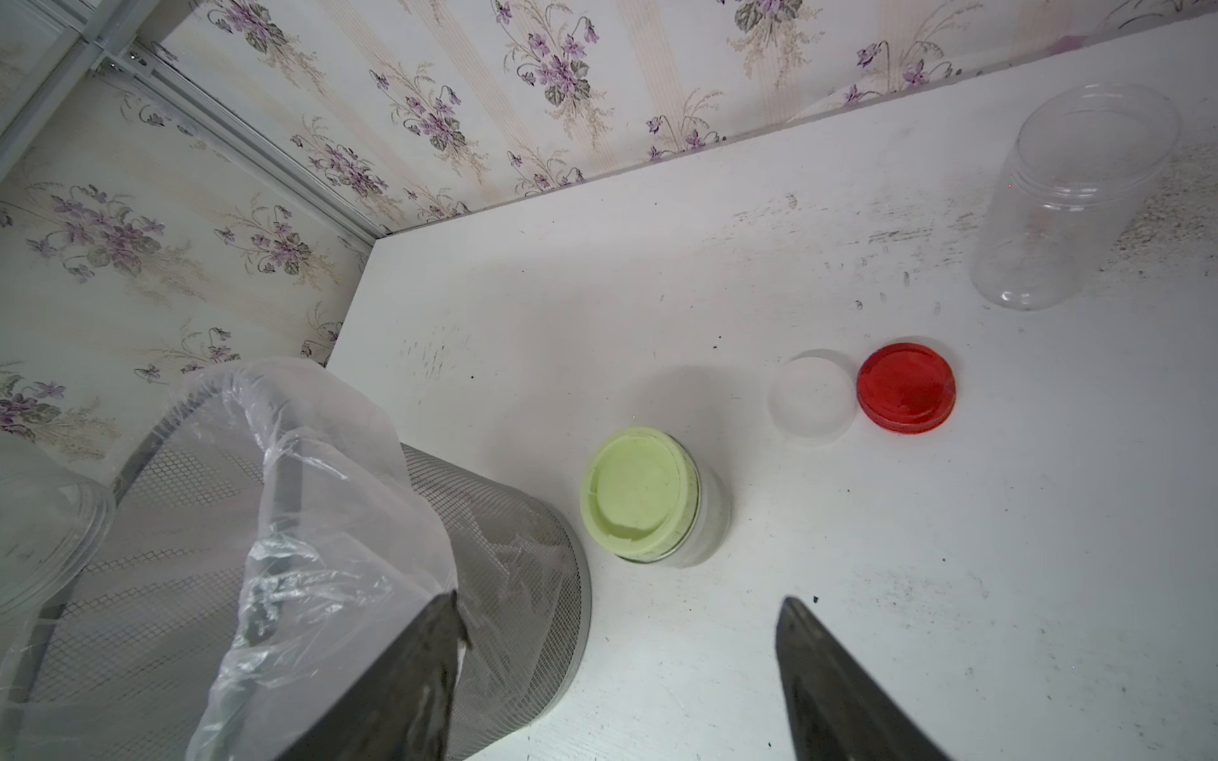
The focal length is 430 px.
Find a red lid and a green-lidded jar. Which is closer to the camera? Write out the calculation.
Red lid: at (907, 382), depth: about 31.7 cm
Green-lidded jar: at (653, 505), depth: about 27.5 cm
Depths: 27.5 < 31.7
Closer: green-lidded jar
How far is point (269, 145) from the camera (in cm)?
68.7
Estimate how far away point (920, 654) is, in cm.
26.9
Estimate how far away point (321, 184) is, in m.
0.755
